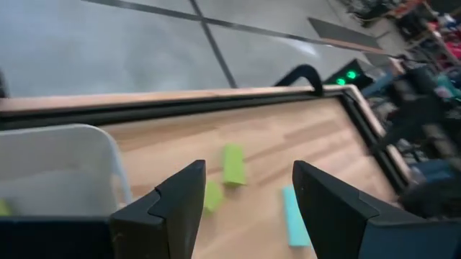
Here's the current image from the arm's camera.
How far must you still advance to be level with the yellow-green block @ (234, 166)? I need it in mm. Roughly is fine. About 207 millimetres.
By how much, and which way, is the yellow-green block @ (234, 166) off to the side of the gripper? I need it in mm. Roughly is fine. Looks like 7 millimetres left.
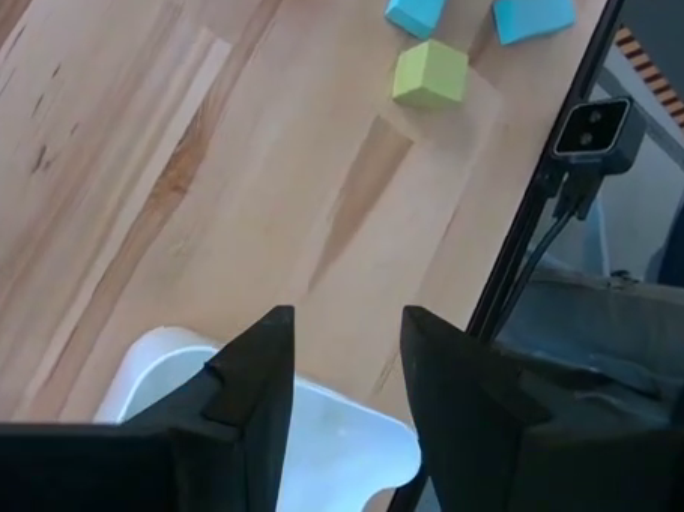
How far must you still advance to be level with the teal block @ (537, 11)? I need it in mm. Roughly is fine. About 273 millimetres.
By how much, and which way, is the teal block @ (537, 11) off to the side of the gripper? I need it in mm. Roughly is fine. Looks like 145 millimetres right.
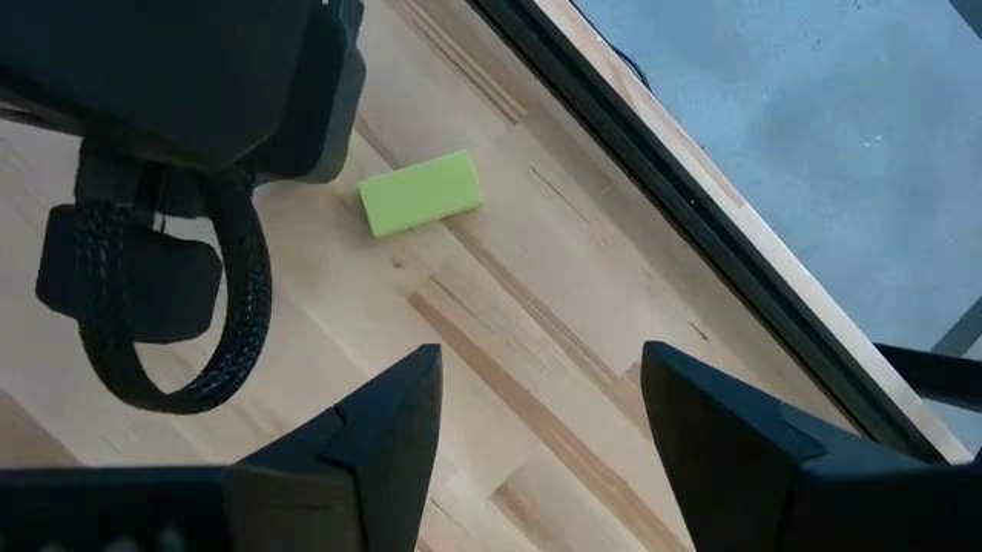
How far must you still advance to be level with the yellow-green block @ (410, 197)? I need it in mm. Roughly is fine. About 163 millimetres.
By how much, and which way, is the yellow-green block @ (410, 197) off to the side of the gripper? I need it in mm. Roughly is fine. Looks like 58 millimetres left.
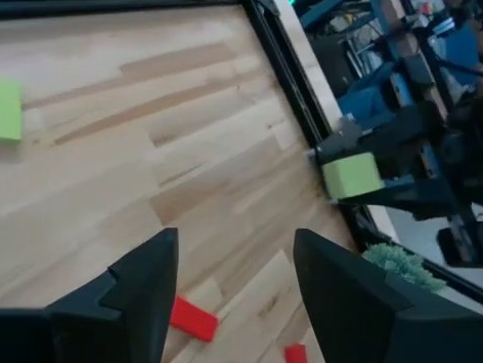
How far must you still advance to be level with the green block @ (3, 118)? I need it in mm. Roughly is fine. About 215 millimetres.
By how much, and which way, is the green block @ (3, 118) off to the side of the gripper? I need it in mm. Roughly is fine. Looks like 207 millimetres left.
